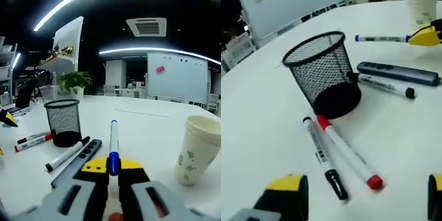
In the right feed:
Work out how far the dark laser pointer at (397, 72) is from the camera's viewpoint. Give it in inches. 9.5
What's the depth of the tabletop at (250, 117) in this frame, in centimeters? 35.2
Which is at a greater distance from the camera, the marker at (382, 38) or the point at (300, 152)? marker at (382, 38)
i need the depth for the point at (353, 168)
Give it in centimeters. 17.4
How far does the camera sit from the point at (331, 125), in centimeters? 22.2
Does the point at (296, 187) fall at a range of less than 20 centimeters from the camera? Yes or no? yes
